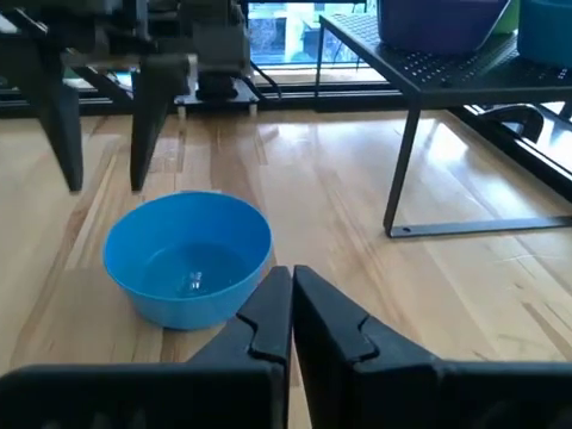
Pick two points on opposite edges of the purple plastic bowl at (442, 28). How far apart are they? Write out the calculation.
Real size ~ 10.0 cm
Edges: (379, 27), (493, 27)
Size in pixels = 493 - 379 = 114 px
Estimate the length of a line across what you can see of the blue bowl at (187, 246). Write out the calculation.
Real size ~ 11.4 cm
Edges: (133, 301), (254, 208)
Size in pixels = sqrt((254 - 133)**2 + (301 - 208)**2) = 153 px
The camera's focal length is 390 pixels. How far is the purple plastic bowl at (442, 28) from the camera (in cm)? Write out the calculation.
Distance = focal length * real size / size in pixels = 390 * 10.0 / 114 = 34.2 cm
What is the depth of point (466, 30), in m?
0.338
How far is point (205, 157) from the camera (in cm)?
47.5
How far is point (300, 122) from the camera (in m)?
0.564
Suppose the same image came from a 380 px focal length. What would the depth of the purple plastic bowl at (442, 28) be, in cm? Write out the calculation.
Distance = focal length * real size / size in pixels = 380 * 10.0 / 114 = 33.3 cm
